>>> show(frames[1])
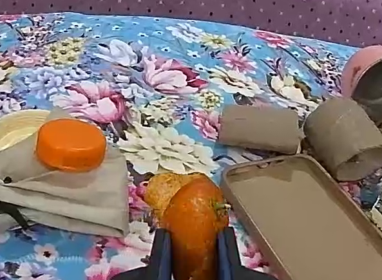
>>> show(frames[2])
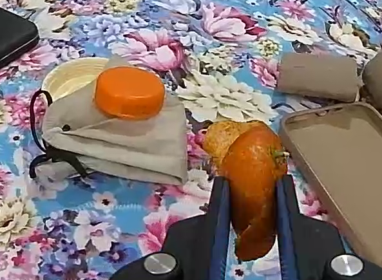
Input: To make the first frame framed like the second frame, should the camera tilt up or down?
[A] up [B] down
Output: B
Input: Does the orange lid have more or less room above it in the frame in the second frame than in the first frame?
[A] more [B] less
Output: B
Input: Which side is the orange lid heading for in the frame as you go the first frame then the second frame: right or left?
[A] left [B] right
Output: B
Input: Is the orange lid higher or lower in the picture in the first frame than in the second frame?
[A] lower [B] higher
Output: A
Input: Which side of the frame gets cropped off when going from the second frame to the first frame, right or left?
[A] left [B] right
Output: A
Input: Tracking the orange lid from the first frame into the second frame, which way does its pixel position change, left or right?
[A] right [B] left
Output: A
